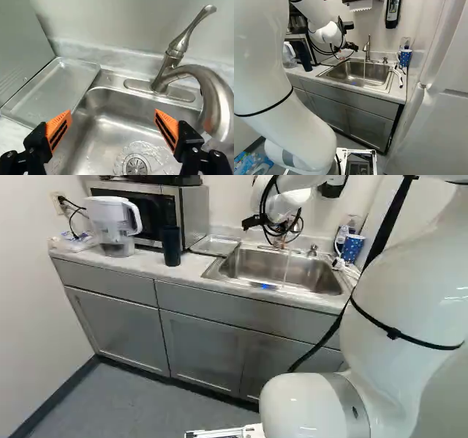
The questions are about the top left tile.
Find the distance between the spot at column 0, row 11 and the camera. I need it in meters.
Maybe 0.254 m.

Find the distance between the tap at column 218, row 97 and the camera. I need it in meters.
Maybe 0.151 m.

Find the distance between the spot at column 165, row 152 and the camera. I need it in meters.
Maybe 0.435 m.

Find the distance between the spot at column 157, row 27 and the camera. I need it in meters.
Maybe 0.351 m.

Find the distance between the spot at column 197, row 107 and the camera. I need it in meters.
Maybe 0.357 m.

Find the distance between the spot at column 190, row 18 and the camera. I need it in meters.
Maybe 0.310 m.

